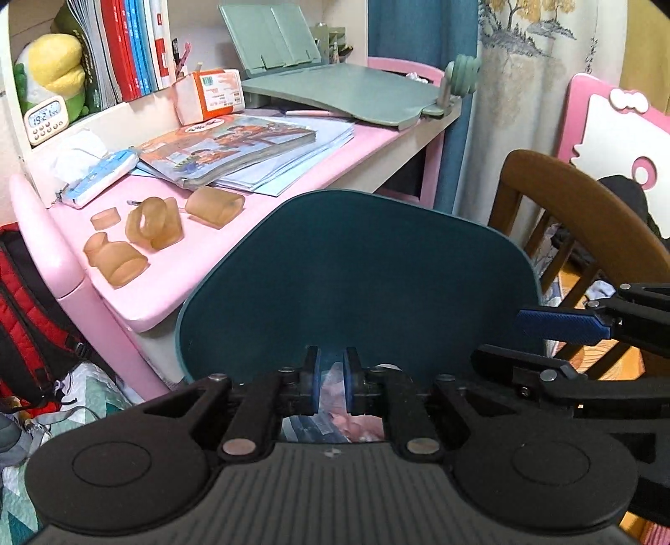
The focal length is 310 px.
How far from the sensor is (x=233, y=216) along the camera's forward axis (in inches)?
9.77

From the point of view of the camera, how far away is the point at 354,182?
0.39 m

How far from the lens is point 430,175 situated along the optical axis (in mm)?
1122

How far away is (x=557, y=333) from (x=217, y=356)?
20.9 centimetres

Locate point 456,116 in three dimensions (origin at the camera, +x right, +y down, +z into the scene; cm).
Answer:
(39.4, -50.9, 83.5)

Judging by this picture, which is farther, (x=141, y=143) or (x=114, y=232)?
(x=141, y=143)

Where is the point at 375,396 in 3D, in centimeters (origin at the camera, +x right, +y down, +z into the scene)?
(1.3, 3.6, 9.0)

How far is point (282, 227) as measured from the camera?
0.26m

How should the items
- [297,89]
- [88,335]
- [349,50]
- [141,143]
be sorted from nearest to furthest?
[88,335] → [141,143] → [297,89] → [349,50]

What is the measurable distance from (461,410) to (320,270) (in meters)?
0.25

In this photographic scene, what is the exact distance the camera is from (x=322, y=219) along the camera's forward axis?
0.29 metres

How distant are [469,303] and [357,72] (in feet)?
2.36

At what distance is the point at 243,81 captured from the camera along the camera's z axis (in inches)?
21.60

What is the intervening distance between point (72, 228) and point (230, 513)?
36.2cm

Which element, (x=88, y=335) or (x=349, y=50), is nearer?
(x=88, y=335)

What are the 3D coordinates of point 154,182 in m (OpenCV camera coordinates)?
(-0.212, -0.114, 0.320)

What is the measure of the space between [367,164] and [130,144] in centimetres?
38.8

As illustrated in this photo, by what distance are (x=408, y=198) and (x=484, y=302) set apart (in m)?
1.07

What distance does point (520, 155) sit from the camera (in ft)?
1.17

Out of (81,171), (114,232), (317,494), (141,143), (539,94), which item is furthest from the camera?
(539,94)

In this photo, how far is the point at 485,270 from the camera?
0.853ft

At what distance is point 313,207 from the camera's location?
27.9 cm

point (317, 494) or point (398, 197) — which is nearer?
point (317, 494)
